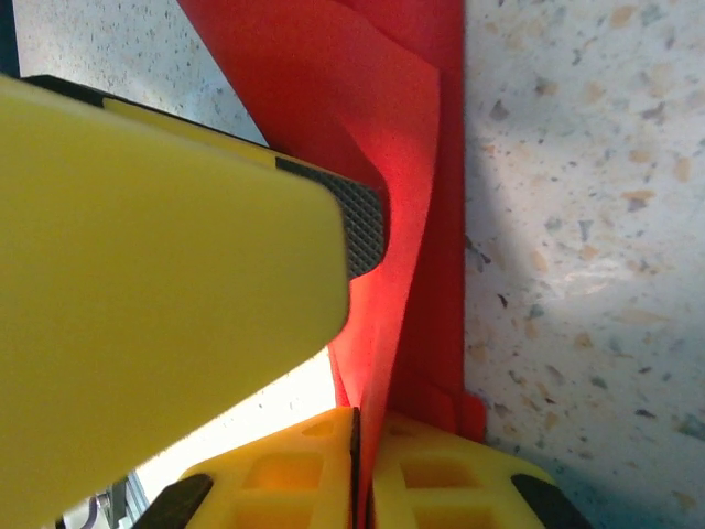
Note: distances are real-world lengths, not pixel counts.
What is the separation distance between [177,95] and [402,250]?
0.401 ft

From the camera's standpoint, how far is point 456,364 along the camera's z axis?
7.8cm

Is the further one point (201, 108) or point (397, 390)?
point (201, 108)

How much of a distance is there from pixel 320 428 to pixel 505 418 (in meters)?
0.033

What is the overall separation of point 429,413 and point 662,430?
3.8cm

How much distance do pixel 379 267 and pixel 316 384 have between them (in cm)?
4.5

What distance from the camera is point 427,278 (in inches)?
3.08

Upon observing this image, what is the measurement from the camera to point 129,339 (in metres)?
0.029

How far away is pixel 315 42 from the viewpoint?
0.284ft

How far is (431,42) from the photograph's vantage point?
7.1cm

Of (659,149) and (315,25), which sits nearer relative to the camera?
(659,149)

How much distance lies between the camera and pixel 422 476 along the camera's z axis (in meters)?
0.070

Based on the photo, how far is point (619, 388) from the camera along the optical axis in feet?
0.193

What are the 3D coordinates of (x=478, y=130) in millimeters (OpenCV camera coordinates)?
(20, -22, 69)

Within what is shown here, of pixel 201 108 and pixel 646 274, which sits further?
pixel 201 108

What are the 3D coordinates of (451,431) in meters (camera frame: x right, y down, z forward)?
(0.018, 0.030, 0.079)

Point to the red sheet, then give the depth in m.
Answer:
(413,200), 0.076 m

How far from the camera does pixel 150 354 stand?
0.030 m
